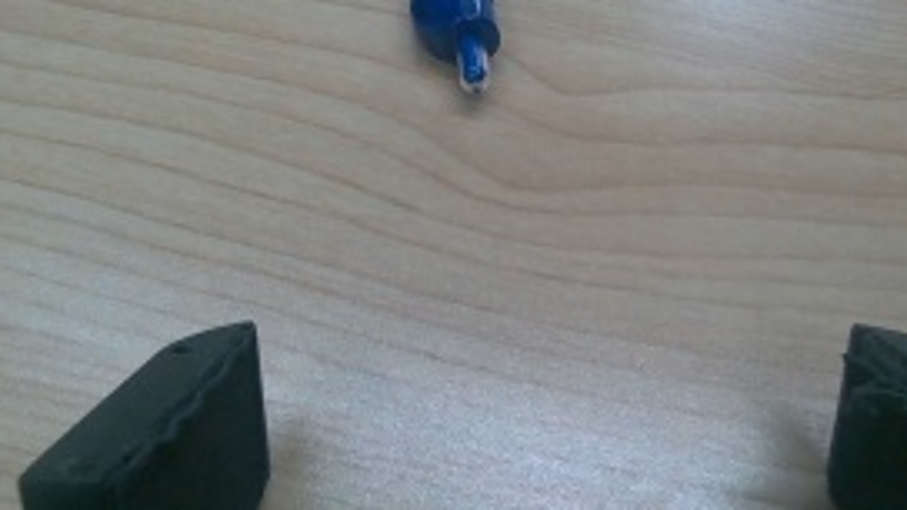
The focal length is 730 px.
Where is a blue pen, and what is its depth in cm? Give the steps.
Pixel: (455, 15)
Opposite edges: (415, 14), (491, 0)
Apparent span = √((491 − 415)² + (14 − 0)²) = 77 px
Actual span ≈ 1.5 cm
Depth = focal length × actual span ÷ apparent span = 730 × 1.5 ÷ 77 = 14.2 cm
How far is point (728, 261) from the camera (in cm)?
12.0
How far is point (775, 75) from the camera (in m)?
0.14
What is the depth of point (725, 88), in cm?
13.9
